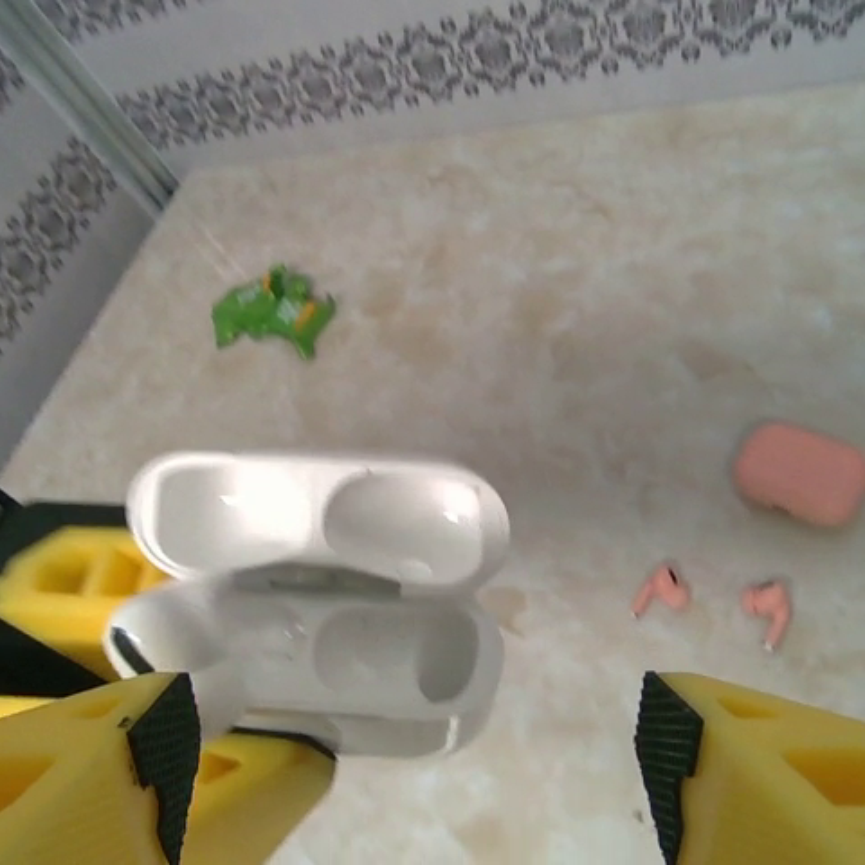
Query: Which way is the case lid at x=420, y=527 from the hand, and how far along each of the hand's axes? (Unit: cm)
Result: 0.0 cm to the right, 1.1 cm up and 2.7 cm forward
Query: How far forward of the tool tip is the pink earbud at x=764, y=599, along the tool axis? (Unit: cm)
Result: ~20.2 cm
Query: Is the gripper to the left of the pink earbud at x=764, y=599 in the image?
Result: yep
